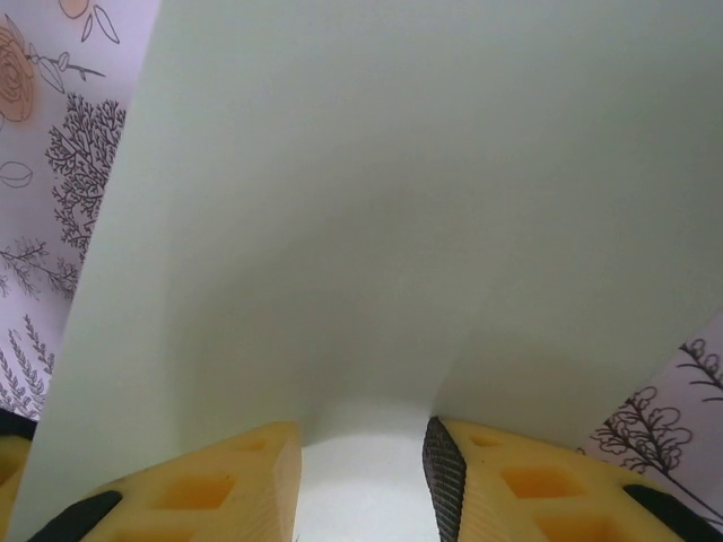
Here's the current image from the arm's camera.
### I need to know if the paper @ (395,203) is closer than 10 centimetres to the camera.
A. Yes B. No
A

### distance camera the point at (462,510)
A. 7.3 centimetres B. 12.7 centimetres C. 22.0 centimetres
A

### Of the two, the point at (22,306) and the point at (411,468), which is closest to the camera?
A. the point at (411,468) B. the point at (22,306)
A

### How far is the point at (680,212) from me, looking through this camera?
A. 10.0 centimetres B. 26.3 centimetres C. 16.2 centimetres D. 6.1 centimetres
D

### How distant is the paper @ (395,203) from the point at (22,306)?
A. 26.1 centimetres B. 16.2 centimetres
B

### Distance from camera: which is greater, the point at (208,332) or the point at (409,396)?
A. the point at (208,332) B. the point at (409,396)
A

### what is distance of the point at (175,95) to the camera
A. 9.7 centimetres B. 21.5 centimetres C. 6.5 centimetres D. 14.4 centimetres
A

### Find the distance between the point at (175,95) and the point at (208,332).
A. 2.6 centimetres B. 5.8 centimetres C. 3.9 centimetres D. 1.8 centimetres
B

